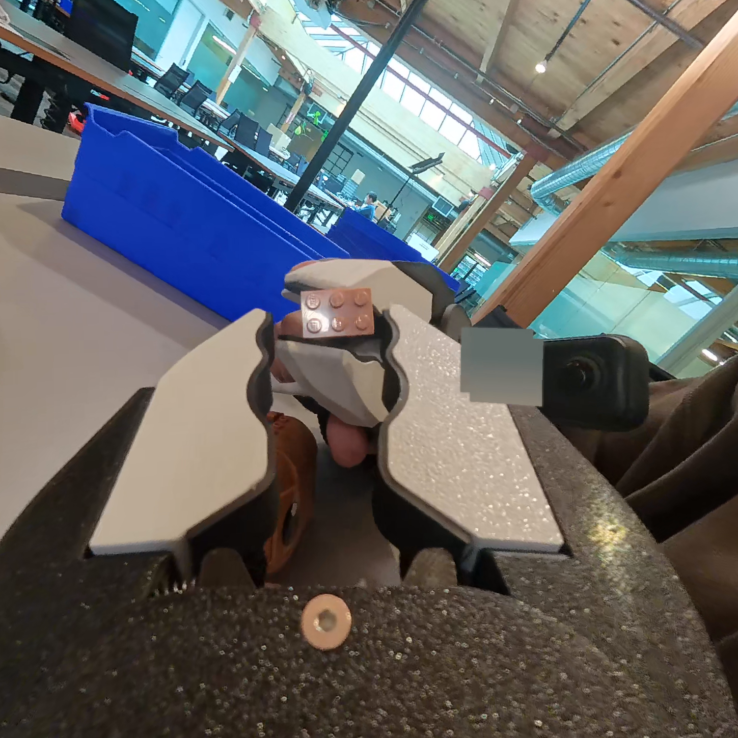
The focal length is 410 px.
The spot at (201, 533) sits 6.3 cm from the camera.
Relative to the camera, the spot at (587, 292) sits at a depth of 435.9 cm.
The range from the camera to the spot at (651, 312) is 367.3 cm.
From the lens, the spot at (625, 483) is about 38.1 cm away.
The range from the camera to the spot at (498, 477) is 7.6 cm.
